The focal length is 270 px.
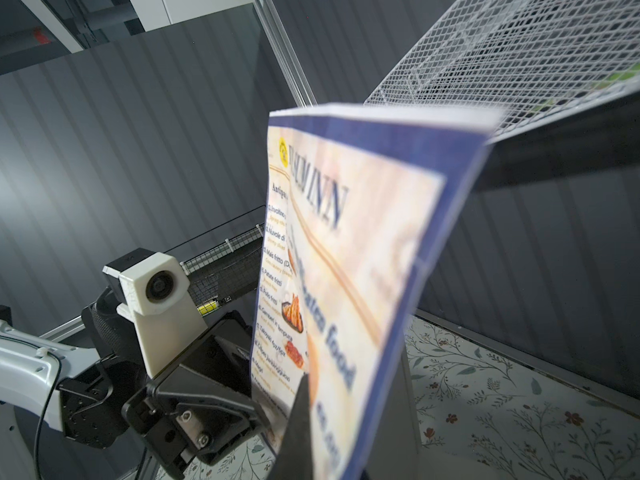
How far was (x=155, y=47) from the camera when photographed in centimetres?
68.1

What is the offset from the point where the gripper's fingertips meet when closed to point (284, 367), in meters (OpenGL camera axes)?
(-0.020, -0.013, -0.046)

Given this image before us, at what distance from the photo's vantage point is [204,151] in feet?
2.342

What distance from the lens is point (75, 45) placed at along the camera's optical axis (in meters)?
1.665

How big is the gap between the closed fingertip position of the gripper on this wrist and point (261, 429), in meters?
0.102

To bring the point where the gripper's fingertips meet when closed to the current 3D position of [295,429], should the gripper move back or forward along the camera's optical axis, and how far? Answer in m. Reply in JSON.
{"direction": "back", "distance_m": 0.027}

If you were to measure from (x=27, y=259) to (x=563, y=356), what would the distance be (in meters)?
1.078

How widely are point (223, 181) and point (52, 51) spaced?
6.843 ft

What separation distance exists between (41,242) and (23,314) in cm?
15.7

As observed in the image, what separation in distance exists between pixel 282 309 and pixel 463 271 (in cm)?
50.3

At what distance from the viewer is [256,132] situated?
0.748 metres

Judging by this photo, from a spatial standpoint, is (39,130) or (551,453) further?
(39,130)

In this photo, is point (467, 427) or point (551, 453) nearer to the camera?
point (551, 453)

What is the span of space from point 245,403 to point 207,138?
2.288 ft

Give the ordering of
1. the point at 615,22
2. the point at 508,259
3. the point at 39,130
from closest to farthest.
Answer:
the point at 615,22
the point at 508,259
the point at 39,130

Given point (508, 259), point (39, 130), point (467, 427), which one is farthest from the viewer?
point (39, 130)

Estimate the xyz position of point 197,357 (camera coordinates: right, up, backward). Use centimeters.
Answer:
(-9.0, -8.0, -19.8)

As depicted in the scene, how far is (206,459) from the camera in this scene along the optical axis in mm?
193

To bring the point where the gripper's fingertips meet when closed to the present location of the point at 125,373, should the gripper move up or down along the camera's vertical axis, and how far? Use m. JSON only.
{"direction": "down", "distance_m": 0.072}

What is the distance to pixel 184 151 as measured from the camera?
2.300 feet

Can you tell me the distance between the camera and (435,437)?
0.399 m

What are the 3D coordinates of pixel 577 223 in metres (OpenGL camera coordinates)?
(0.313, 0.019, -0.325)

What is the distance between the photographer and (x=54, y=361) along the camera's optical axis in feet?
0.914

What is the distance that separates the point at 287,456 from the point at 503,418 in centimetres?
45.1

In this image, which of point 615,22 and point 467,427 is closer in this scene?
point 615,22

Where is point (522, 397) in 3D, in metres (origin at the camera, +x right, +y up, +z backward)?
(0.291, -0.211, -0.389)

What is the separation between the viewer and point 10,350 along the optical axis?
0.283 m
